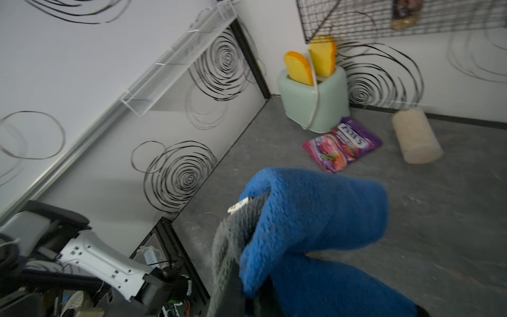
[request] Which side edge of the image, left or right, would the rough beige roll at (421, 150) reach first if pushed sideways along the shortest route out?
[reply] Right.
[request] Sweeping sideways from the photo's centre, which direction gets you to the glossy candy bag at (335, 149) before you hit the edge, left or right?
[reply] Right.
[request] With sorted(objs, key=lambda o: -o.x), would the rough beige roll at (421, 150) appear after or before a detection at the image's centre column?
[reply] Before.
